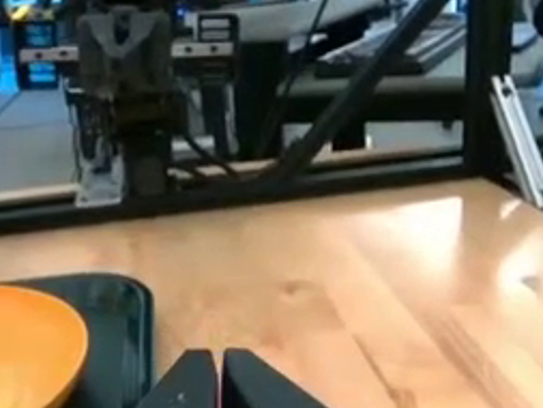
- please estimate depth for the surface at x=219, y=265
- 61.1 centimeters
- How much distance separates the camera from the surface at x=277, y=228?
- 68.6 centimeters
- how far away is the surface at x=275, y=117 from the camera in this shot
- 109.0 centimeters
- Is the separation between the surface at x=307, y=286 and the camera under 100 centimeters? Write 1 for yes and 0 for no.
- 1
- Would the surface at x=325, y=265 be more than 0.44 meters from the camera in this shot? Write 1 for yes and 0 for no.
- 1
